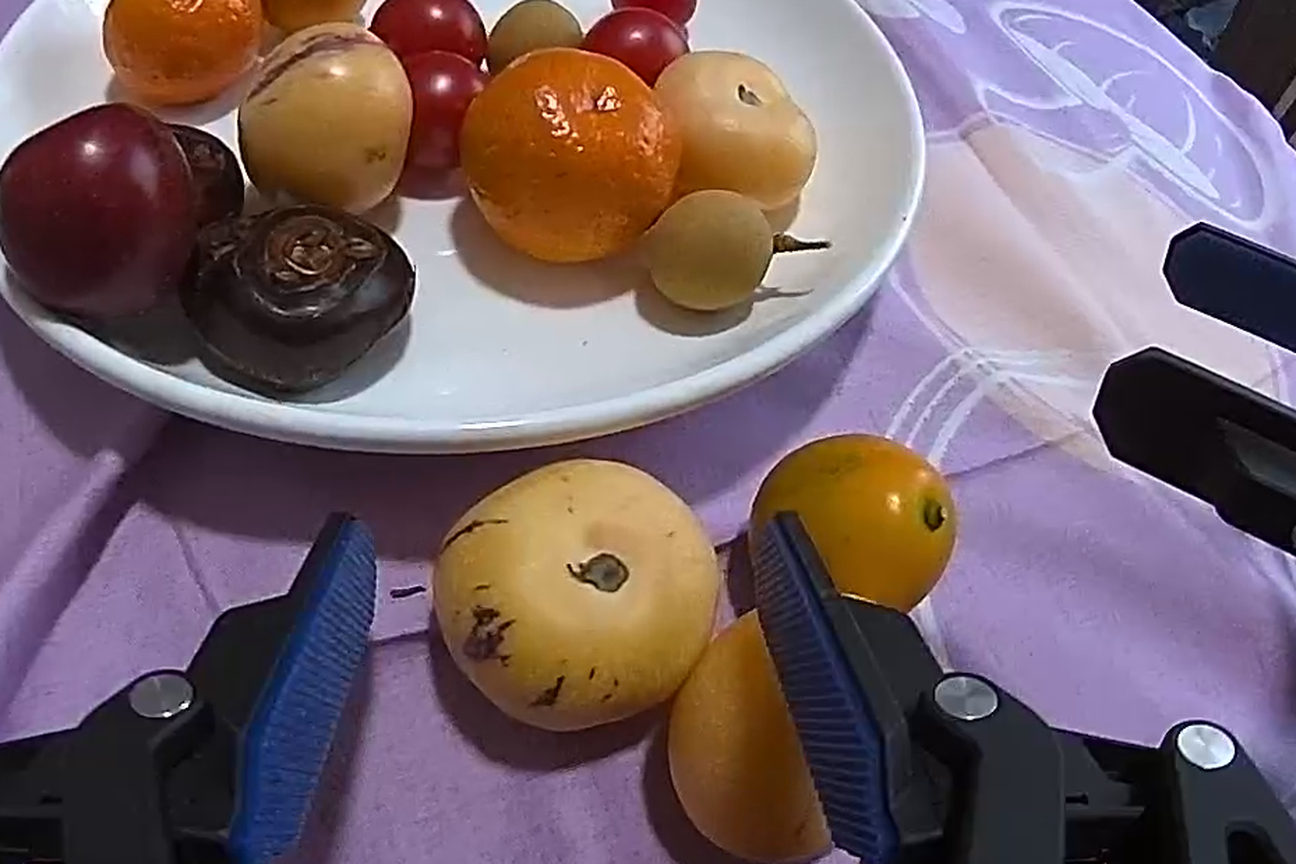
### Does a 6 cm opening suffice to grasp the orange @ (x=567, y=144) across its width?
yes

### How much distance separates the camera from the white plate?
18.3 cm

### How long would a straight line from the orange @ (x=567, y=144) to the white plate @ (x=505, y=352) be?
4.6 cm

